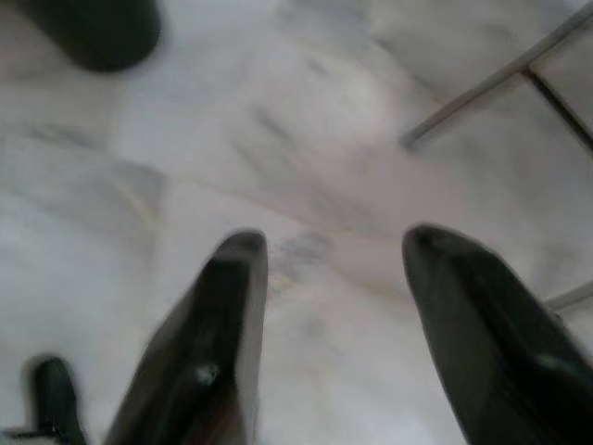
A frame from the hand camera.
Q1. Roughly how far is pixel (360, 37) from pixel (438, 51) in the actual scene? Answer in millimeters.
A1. ~178 millimeters

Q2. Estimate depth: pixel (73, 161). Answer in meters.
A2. ~0.781 meters

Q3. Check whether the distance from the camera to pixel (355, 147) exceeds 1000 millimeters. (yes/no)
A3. no

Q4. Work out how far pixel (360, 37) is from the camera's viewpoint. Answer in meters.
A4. ~0.835 meters

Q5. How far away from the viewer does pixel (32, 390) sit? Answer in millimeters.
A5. ~623 millimeters

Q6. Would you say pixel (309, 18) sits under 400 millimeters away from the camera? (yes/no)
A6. no

